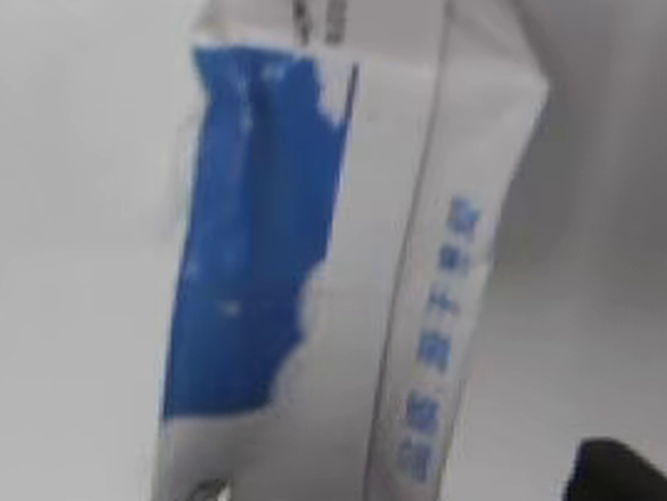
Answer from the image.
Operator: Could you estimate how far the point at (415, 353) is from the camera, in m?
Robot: ~0.13 metres
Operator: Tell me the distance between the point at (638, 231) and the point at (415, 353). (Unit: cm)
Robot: ~11 centimetres
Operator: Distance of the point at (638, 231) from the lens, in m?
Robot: ~0.23 metres
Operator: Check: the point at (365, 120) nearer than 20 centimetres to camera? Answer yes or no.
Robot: yes
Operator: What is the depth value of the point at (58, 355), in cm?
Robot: ~24 centimetres
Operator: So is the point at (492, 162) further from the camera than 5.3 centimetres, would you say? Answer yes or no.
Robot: yes
